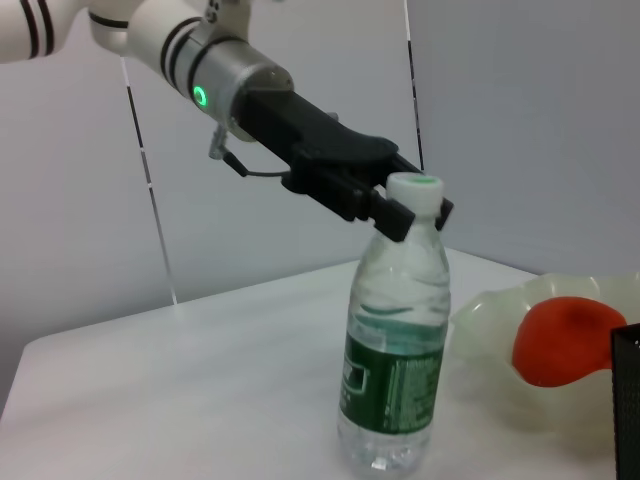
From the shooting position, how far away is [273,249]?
0.89 metres

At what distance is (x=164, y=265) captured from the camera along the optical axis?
848mm

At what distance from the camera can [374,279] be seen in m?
0.35

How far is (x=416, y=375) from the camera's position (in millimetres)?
356

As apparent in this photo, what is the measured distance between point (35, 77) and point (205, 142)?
219 millimetres

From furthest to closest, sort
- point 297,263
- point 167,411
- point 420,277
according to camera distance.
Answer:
point 297,263
point 167,411
point 420,277

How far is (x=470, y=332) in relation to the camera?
19.11 inches

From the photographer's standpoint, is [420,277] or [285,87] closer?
[420,277]

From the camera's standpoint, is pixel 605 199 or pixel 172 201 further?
pixel 172 201

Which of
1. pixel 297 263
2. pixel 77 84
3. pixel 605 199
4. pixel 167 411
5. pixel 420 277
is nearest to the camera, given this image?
pixel 420 277

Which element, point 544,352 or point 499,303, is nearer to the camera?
point 544,352

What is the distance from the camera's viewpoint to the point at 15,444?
0.51 m

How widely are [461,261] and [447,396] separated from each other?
38.2cm

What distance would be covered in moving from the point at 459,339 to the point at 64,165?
1.873 ft

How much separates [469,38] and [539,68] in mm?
132

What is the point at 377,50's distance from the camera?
887mm

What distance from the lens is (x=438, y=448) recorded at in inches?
16.33

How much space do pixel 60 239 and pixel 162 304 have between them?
0.16 m

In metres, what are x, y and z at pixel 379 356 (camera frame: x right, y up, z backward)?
(0.031, -0.067, -0.352)

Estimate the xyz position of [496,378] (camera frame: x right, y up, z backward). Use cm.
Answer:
(12.0, -9.7, -43.2)

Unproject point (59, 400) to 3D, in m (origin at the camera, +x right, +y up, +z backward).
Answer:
(-0.254, -0.152, -0.582)

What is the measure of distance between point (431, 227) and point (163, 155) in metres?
0.56

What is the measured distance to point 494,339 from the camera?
19.82 inches
